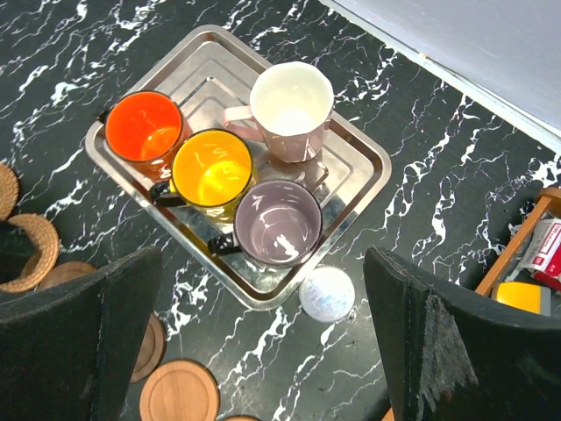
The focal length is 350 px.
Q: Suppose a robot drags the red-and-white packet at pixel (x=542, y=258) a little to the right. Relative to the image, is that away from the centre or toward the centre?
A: Away from the centre.
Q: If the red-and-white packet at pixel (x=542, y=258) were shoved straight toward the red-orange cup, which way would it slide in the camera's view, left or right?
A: Left.
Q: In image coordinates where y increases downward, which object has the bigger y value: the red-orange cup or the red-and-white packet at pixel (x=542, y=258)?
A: The red-and-white packet.
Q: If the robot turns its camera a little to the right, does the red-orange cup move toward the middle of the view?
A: No.
